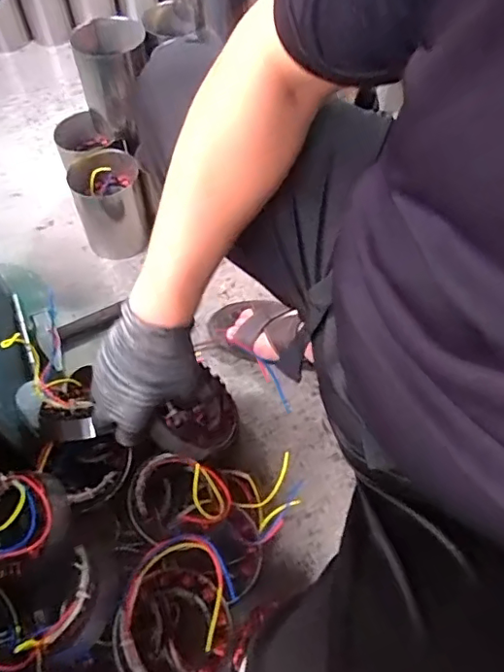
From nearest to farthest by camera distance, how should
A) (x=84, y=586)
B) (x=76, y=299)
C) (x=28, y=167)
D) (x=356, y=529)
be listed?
1. (x=356, y=529)
2. (x=84, y=586)
3. (x=76, y=299)
4. (x=28, y=167)

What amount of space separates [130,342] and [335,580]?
0.28 metres

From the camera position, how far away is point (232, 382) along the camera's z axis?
872 mm

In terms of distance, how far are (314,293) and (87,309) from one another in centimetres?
57.5

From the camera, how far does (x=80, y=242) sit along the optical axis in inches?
40.32

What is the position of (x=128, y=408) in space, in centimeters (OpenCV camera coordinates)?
(-11.7, 6.7, 51.5)

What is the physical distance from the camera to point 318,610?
1.008 feet

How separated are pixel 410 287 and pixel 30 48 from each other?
1.43 metres

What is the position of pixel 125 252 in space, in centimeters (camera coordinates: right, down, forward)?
(-23.8, -15.8, 100.6)

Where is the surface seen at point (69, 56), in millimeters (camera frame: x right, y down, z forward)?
(-476, -729, 1349)

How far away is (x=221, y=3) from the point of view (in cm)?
75.8

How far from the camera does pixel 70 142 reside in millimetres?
1011

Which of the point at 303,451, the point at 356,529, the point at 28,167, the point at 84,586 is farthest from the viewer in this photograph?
the point at 28,167

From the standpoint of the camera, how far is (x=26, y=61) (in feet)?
4.29

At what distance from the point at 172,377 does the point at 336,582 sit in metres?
0.25

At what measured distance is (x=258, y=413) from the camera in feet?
2.76

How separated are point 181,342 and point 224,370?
0.37 m

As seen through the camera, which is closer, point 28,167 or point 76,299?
point 76,299

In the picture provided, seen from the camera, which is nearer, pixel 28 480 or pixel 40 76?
pixel 28 480

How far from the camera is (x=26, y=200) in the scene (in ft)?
3.51

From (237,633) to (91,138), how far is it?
874 mm

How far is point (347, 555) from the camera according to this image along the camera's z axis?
363 mm

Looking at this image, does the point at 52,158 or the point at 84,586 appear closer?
the point at 84,586
